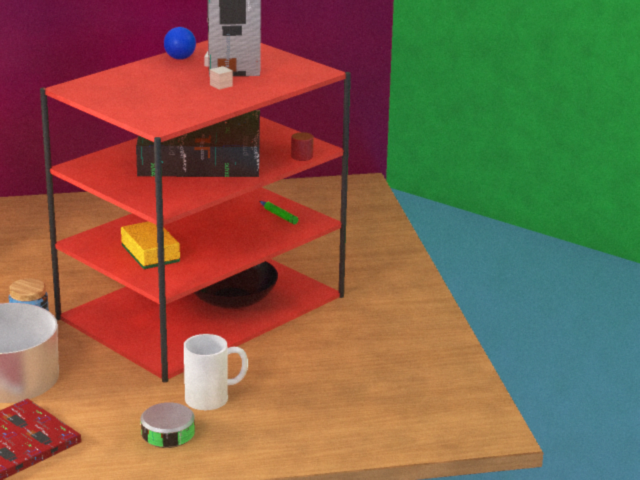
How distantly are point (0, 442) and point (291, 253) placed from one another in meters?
0.821

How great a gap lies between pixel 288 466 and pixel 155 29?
1.128m

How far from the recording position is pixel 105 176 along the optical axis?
2.550 metres

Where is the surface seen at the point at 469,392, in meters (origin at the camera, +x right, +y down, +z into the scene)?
(0.250, 0.255, 2.513)

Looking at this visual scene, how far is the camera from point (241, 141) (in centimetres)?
255.2

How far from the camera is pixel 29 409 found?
2.414 meters

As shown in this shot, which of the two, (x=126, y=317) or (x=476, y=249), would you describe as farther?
(x=476, y=249)

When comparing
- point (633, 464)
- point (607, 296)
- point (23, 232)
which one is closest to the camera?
point (23, 232)

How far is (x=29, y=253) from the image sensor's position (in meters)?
2.940

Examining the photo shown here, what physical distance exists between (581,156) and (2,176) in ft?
6.429

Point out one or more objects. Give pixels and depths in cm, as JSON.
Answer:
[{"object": "ball", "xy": [179, 43], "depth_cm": 261.9}, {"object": "marker", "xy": [280, 212], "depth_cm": 274.3}]

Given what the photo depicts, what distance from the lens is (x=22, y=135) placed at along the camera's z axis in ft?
10.234

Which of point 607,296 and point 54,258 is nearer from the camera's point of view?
point 54,258

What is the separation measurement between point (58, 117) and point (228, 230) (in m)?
0.611

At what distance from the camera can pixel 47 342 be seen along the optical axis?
2.457m

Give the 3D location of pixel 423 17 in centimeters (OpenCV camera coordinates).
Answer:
(31.9, -68.5, 462.5)

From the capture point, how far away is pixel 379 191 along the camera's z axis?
10.604 ft

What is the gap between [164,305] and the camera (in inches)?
96.79
